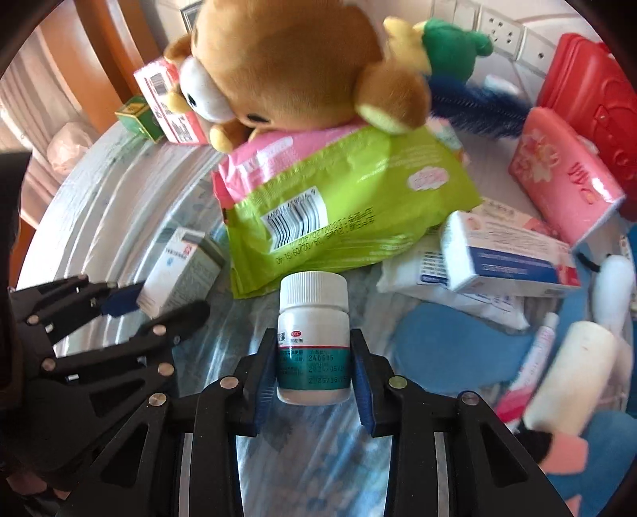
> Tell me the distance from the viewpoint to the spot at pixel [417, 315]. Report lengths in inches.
5.4 inches
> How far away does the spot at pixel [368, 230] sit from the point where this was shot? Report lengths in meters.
0.126 meters
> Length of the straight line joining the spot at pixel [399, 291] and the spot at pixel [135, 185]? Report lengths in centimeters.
29.1 centimeters
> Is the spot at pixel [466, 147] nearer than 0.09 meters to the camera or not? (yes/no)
No
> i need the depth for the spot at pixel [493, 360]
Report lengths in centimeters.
11.9 centimeters
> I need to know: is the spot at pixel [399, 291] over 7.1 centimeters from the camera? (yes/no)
Yes
